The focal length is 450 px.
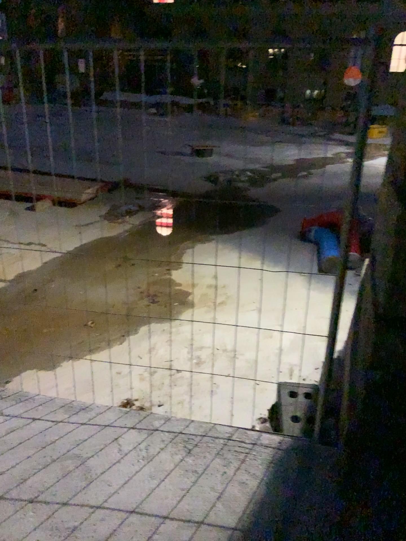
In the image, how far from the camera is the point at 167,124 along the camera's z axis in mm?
1846

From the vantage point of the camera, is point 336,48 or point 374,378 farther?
point 374,378

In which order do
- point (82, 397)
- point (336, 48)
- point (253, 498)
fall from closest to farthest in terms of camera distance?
point (336, 48)
point (253, 498)
point (82, 397)

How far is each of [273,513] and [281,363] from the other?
1483 mm

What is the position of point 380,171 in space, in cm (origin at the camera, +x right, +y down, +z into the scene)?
(75, -39, 189)

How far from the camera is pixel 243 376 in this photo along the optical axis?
117 inches

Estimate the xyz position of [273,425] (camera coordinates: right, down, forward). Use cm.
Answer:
(36, 82, 229)

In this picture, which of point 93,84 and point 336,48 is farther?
point 93,84

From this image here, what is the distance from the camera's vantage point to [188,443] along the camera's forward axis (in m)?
2.04

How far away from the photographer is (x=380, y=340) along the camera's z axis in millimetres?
1916

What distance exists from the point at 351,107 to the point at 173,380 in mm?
1931

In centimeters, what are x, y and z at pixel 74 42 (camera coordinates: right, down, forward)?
(-51, -89, 179)

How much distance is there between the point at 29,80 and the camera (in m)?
1.90

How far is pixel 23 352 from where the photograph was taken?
10.6 feet

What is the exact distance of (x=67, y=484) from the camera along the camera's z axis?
1822mm

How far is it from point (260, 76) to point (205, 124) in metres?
0.28

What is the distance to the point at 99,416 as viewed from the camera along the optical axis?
7.27ft

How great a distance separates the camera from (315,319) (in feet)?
12.0

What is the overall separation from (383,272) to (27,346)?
2.56 m

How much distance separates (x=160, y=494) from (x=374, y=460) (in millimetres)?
931

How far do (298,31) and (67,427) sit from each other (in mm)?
1969

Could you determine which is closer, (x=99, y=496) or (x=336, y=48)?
(x=336, y=48)

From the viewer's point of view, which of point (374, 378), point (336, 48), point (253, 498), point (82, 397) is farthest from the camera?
point (82, 397)
